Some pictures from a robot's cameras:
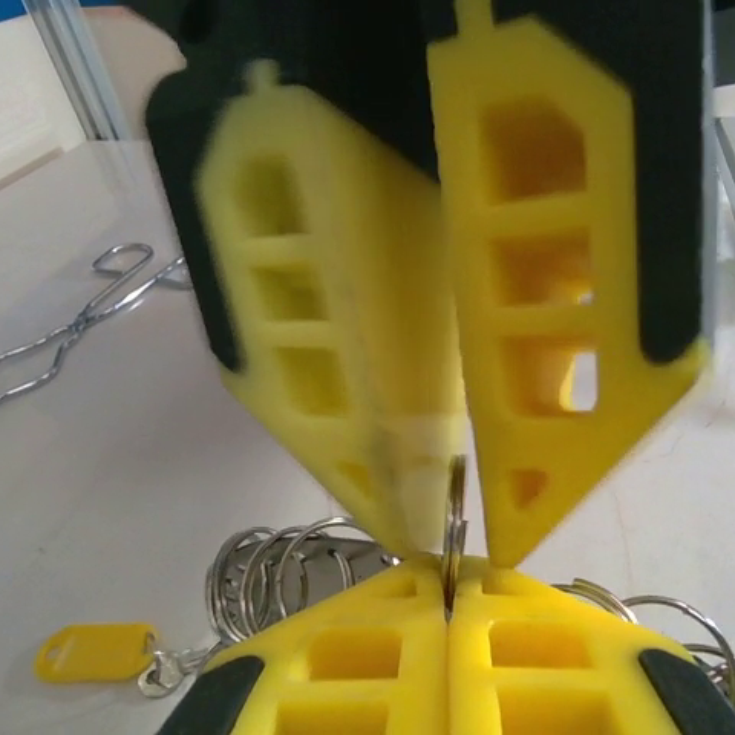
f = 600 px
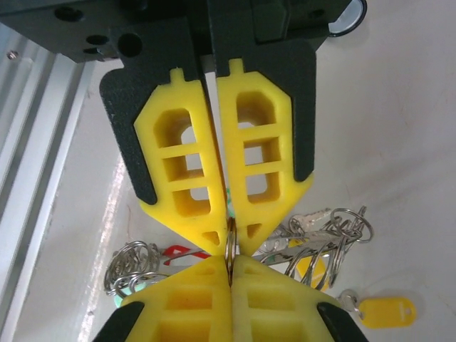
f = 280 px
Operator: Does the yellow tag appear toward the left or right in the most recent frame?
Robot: right
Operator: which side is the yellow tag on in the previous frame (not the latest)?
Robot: left
